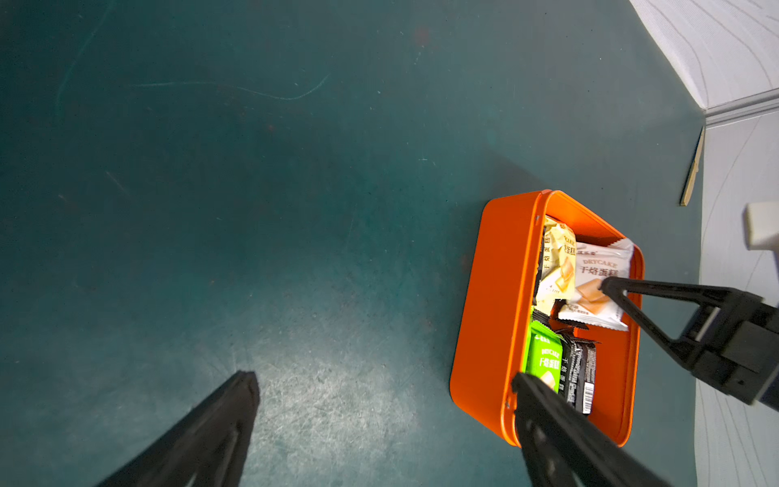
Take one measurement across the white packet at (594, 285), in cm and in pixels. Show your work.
Real span ≈ 7.0 cm
Edges: (592, 324), (598, 246)
Apparent span = √((598 − 592)² + (324 − 246)²) = 78 px
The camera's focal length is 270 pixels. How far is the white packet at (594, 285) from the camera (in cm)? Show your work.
Distance = focal length × real span ÷ apparent span = 270 × 7.0 ÷ 78 = 24.2 cm
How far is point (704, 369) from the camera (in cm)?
19.6
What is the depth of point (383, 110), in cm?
20.6
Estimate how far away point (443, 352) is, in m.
0.226
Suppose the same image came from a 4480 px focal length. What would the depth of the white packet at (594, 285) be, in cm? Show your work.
Distance = focal length × real span ÷ apparent span = 4480 × 7.0 ÷ 78 = 402.1 cm
